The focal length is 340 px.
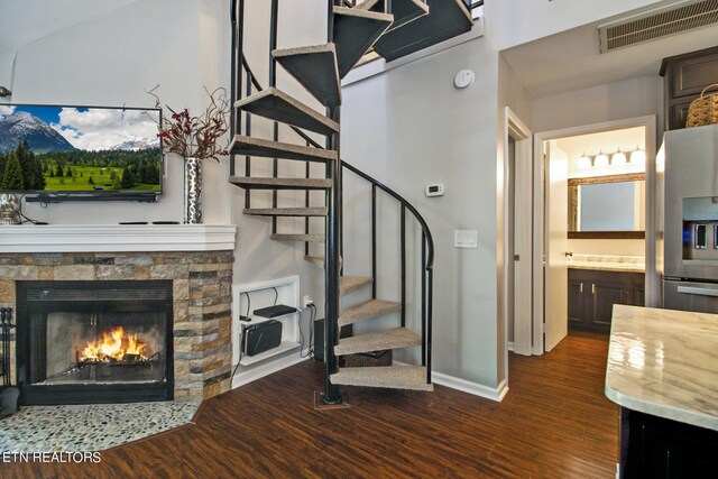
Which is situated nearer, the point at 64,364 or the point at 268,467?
the point at 268,467

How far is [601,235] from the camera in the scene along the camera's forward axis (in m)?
4.25

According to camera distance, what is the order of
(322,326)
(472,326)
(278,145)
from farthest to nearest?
(322,326) > (472,326) > (278,145)

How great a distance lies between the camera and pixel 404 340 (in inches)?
96.7

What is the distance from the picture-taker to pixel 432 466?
1712mm

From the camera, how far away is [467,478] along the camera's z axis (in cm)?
163

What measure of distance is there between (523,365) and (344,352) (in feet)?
5.75

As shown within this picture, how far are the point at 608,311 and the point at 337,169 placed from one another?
356cm

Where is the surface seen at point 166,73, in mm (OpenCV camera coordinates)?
(-1387, -1197, 2430)

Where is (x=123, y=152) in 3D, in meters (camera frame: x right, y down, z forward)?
(-1.65, -0.61, 2.37)

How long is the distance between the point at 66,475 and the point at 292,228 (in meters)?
2.04

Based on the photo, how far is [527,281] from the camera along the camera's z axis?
3229 millimetres

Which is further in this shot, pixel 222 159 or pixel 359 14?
pixel 222 159

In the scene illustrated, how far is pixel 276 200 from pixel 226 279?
803 mm

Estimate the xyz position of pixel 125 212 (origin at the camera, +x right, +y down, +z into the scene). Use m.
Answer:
(-1.67, -0.19, 2.40)

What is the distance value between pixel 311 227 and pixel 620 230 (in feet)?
12.4

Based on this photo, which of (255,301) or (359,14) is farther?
(255,301)

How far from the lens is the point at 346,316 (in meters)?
2.44

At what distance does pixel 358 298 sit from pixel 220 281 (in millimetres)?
1296

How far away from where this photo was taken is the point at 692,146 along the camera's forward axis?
6.98ft

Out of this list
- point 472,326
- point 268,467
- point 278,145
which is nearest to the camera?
point 268,467

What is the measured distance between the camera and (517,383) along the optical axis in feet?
8.71

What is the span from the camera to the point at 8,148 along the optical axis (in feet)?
7.54
